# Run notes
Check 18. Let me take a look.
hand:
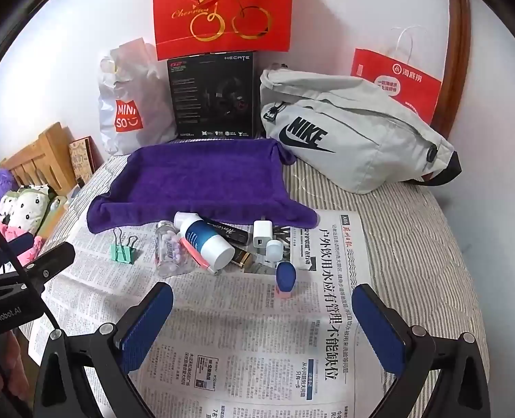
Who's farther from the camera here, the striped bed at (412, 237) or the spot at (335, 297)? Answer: The striped bed at (412, 237).
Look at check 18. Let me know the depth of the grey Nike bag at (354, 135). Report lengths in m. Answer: 0.317 m.
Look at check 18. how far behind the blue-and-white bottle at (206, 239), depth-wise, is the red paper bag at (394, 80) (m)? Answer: 0.093 m.
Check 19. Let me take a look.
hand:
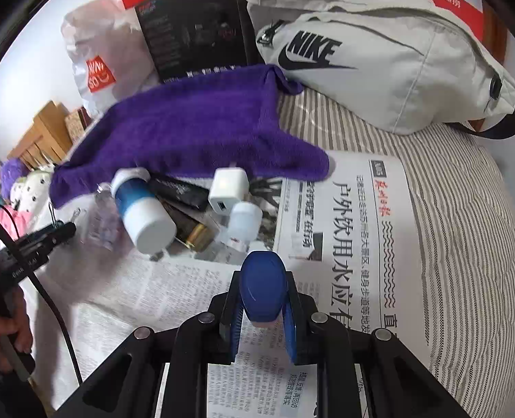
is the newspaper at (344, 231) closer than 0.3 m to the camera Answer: Yes.
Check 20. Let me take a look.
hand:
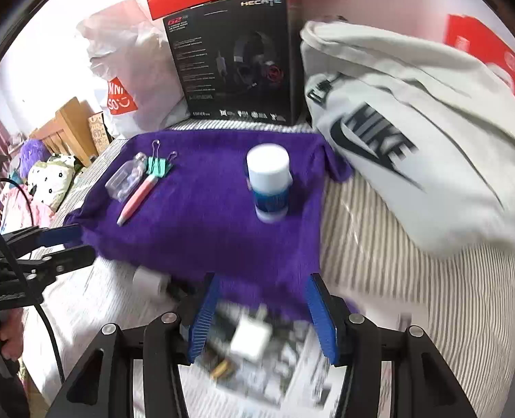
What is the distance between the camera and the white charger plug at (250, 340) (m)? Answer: 0.136 m.
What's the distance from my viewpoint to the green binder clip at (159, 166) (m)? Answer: 0.287 m.
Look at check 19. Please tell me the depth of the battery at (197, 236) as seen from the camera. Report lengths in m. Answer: 0.156 m.
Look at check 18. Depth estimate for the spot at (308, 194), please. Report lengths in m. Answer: 0.373 m.
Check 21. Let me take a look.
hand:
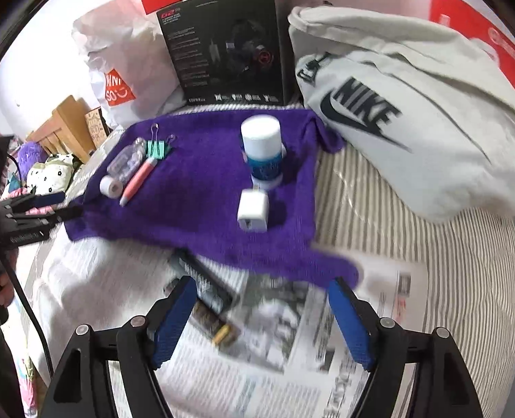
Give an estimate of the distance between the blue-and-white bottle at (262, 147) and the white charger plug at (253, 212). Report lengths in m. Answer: 0.059 m.
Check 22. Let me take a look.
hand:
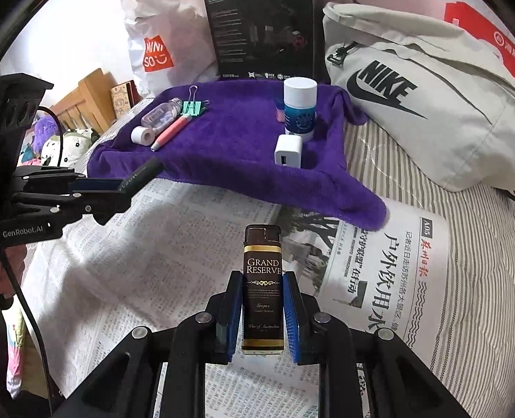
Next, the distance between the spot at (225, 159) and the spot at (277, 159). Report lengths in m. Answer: 0.053 m.
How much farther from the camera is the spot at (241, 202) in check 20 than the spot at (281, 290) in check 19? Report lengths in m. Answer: 0.155 m.
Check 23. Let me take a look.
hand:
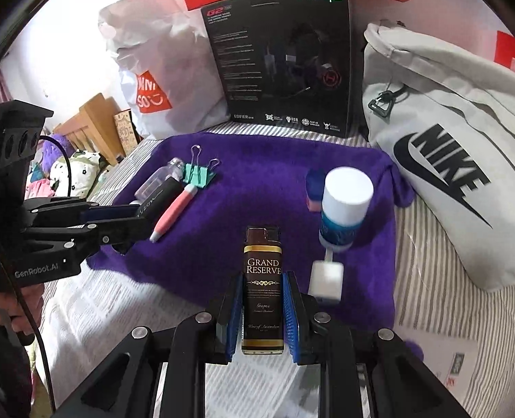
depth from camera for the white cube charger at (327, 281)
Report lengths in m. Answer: 0.144 m.
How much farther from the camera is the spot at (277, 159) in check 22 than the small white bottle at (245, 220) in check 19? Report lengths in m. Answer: 0.064 m.
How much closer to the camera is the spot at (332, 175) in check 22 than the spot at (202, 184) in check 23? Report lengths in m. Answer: 0.106 m.
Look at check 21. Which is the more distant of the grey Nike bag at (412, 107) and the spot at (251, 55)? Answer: The spot at (251, 55).
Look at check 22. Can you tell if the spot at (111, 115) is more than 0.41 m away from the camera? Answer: Yes.
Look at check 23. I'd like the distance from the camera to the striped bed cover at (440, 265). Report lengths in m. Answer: 0.151 m.
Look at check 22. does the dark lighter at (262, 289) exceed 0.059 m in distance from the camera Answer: Yes.
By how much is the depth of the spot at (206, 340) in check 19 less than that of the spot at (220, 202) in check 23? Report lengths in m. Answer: 0.185 m.
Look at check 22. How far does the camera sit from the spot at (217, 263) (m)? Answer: 0.170 m.
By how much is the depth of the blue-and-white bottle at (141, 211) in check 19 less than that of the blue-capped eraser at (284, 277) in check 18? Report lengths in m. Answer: 0.086 m.
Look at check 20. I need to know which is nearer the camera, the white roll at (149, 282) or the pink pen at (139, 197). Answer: The white roll.
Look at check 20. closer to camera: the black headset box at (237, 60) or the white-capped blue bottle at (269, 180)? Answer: The white-capped blue bottle.
